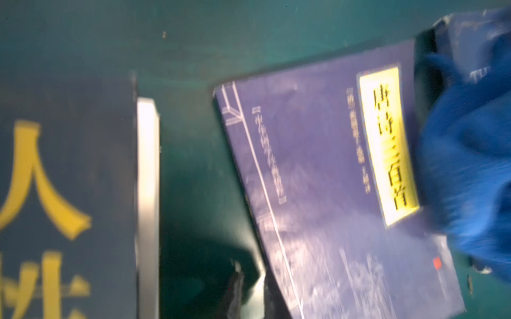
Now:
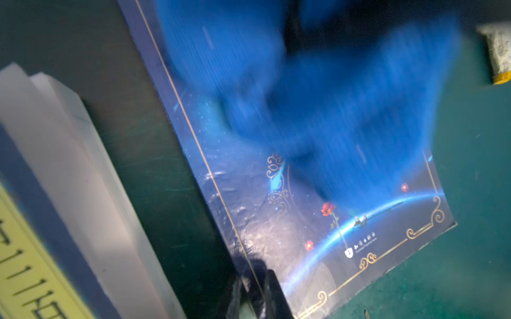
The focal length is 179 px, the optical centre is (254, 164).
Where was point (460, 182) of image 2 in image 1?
out of view
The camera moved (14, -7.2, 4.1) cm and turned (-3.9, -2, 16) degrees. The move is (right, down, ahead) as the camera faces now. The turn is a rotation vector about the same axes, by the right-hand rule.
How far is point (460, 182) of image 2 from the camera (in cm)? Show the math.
Match in image 1: out of view, so can't triangulate
Estimated depth: about 14.2 cm
